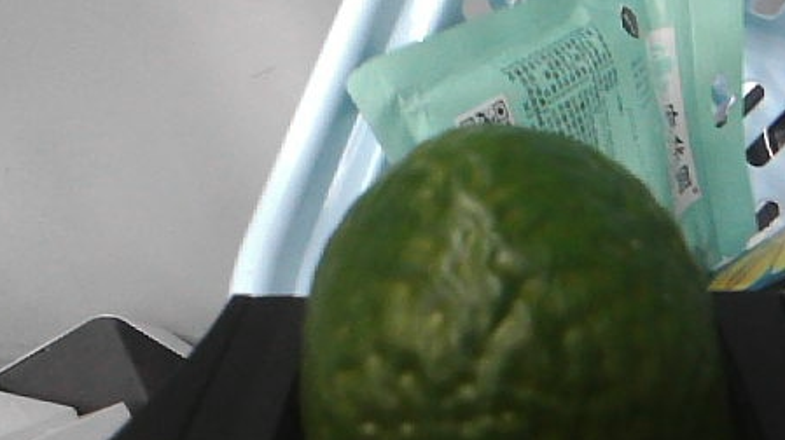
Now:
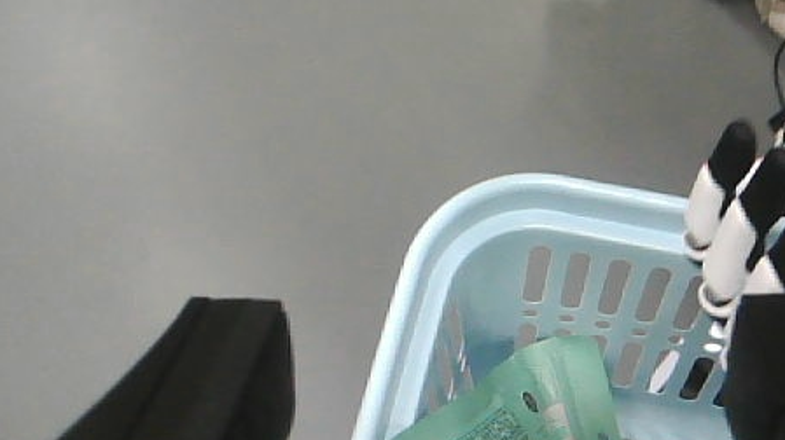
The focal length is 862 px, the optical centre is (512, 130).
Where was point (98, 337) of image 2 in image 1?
[130, 64]
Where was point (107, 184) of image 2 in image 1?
out of view
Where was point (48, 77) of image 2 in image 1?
out of view
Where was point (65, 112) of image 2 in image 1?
out of view
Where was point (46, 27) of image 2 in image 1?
out of view
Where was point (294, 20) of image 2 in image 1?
out of view
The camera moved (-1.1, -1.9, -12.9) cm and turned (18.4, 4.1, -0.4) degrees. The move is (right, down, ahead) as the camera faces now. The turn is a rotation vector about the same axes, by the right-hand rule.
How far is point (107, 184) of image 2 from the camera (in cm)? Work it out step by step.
Same point in image 1: out of view, so can't triangulate
Depth ≈ 134.0 cm
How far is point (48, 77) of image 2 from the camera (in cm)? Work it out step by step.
Same point in image 1: out of view, so can't triangulate
Depth ≈ 144.0 cm
